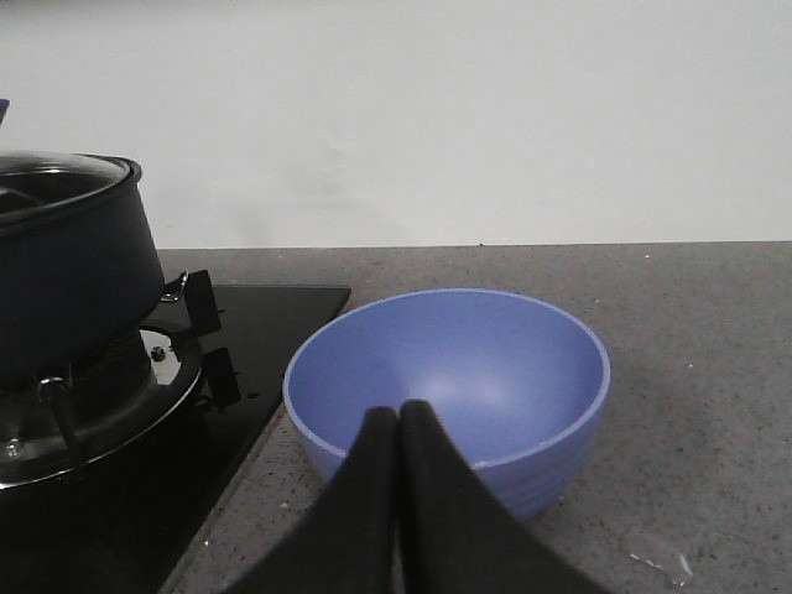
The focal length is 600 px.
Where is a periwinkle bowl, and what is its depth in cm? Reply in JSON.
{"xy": [452, 384], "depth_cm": 34.5}
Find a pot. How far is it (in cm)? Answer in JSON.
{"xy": [68, 266], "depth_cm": 32.0}
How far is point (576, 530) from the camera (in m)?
0.28
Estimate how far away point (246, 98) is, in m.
0.57
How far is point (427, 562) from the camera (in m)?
0.07
